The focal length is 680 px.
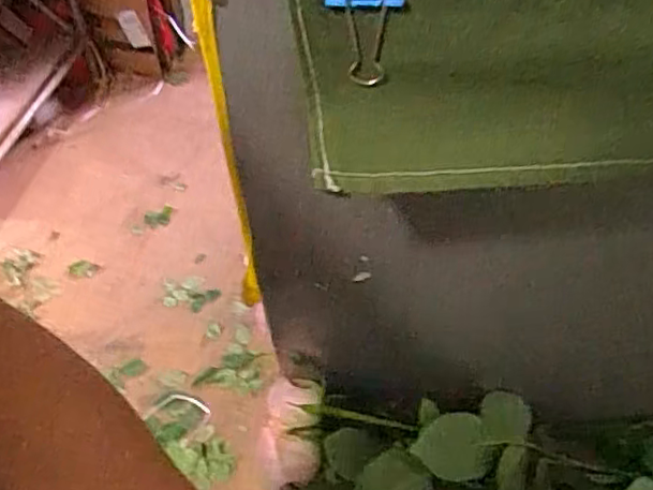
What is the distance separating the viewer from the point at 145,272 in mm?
1618

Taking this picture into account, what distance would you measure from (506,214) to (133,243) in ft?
4.689

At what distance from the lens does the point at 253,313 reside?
148.9 centimetres

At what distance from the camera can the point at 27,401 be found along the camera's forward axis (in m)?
0.322

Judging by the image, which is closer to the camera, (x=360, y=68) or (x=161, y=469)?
(x=360, y=68)

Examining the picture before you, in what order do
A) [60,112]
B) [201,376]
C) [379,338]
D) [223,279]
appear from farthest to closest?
[60,112], [223,279], [201,376], [379,338]

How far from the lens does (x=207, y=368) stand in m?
1.460

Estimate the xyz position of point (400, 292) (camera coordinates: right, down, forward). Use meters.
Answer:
(0.046, 0.029, 0.427)

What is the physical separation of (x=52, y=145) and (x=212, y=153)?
521mm

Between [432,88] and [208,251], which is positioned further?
[208,251]

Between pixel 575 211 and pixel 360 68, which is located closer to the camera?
pixel 360 68

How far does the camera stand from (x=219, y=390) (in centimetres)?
142.8

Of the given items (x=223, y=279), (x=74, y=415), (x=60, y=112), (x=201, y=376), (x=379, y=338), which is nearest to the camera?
(x=74, y=415)

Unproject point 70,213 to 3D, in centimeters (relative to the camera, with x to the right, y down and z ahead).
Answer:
(-67.3, -8.1, 177.2)

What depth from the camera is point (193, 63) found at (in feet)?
6.368

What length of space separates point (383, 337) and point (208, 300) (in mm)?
1142

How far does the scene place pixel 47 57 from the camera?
170.2 centimetres

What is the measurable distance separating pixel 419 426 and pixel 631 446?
0.144m

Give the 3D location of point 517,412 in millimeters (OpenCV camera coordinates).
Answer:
(134, 118, 490)

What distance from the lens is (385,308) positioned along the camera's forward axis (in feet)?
1.458

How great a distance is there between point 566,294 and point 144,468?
10.23 inches

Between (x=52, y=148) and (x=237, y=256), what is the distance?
2.171ft

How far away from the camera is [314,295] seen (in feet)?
1.472
